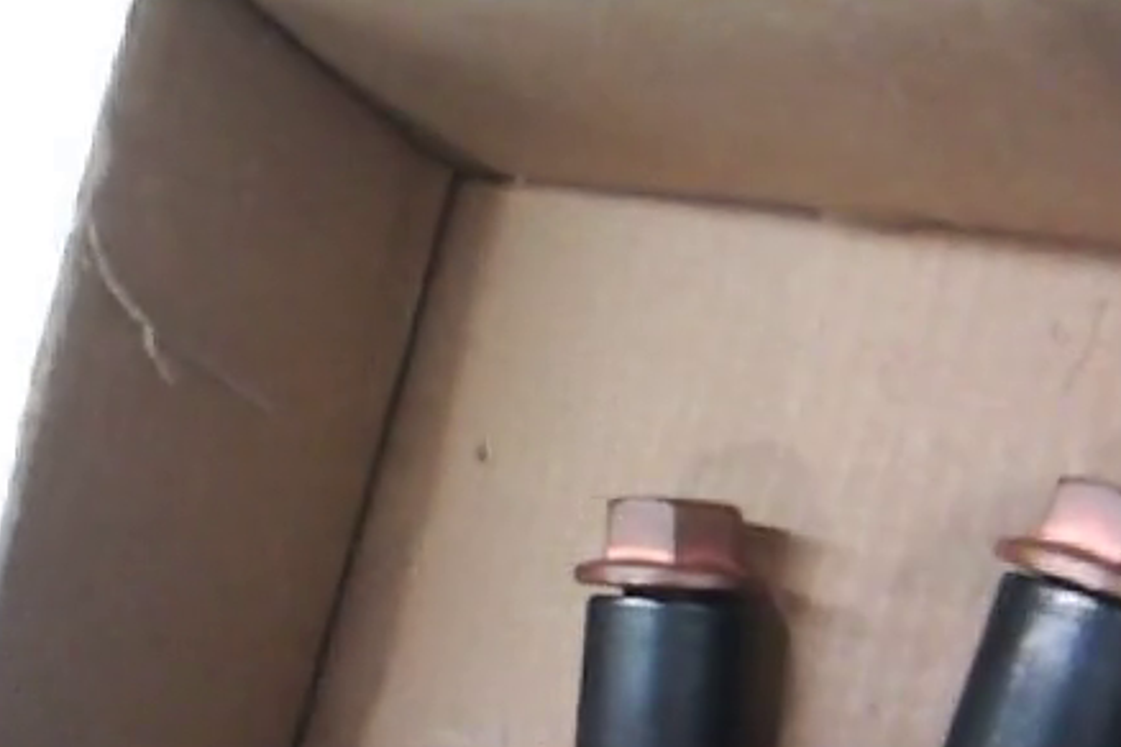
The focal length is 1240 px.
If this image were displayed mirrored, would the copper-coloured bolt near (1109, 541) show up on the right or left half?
Left
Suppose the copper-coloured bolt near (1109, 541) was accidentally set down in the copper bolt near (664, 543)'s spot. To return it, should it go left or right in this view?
Right
